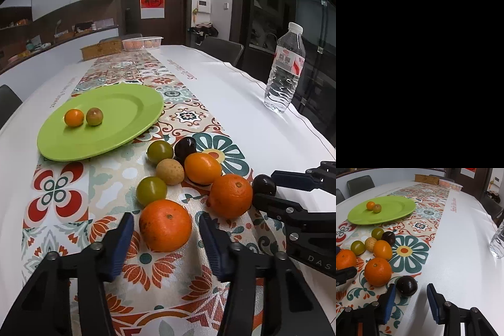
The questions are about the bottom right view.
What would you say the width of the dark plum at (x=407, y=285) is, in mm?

25

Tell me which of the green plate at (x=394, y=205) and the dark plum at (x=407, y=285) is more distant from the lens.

green plate

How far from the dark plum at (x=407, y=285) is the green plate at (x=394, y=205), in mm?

275

